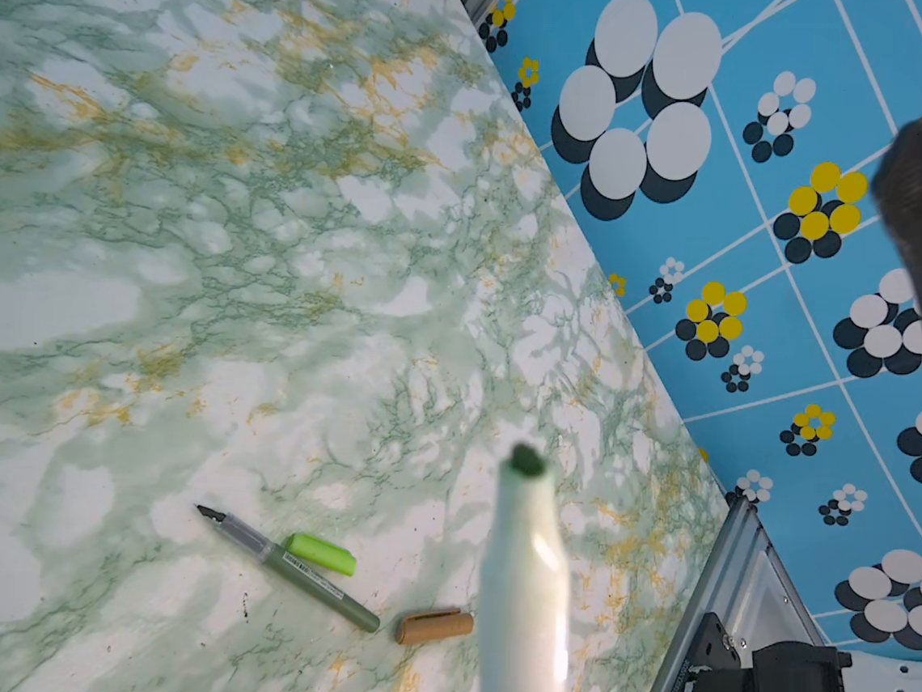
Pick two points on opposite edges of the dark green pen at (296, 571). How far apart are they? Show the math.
True span ≈ 12.2 cm
Edge pixels: (197, 506), (379, 626)
Span in the image = √((379 - 197)² + (626 - 506)²) = 218 px
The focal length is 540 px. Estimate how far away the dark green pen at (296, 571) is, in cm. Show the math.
Distance = focal length × true span / span in the image = 540 × 12.2 / 218 = 30.2 cm
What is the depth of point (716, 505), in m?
0.705
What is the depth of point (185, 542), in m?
0.286
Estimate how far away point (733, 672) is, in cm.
50.3
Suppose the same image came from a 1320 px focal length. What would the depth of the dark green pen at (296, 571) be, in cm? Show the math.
Distance = focal length × true span / span in the image = 1320 × 12.2 / 218 = 73.9 cm
